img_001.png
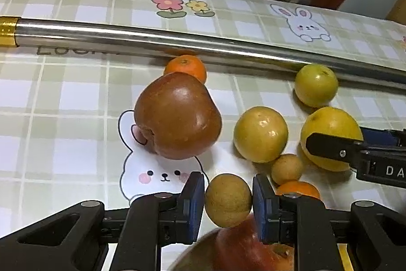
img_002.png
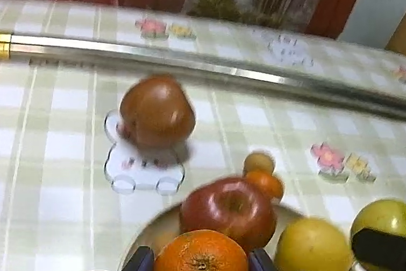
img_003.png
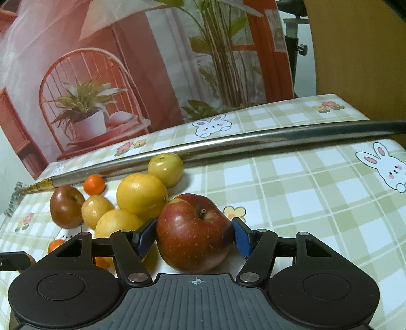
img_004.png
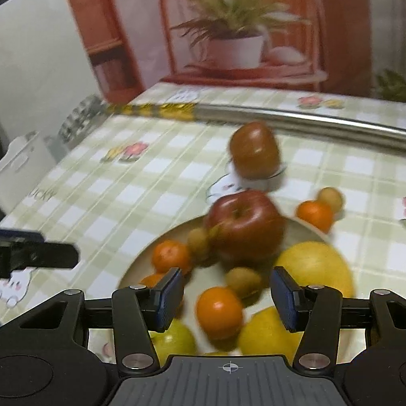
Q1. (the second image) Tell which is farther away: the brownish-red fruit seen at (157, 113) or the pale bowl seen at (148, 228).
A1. the brownish-red fruit

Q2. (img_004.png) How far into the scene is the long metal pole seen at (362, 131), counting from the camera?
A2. ~35.5 cm

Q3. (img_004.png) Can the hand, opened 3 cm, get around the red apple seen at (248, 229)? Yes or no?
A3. no

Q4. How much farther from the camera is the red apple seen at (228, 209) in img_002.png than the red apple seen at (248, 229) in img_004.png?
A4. 4.9 cm

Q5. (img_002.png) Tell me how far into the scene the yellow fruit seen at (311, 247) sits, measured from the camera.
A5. ~28.1 cm

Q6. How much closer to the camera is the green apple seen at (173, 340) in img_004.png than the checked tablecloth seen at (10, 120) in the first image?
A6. 5.6 cm

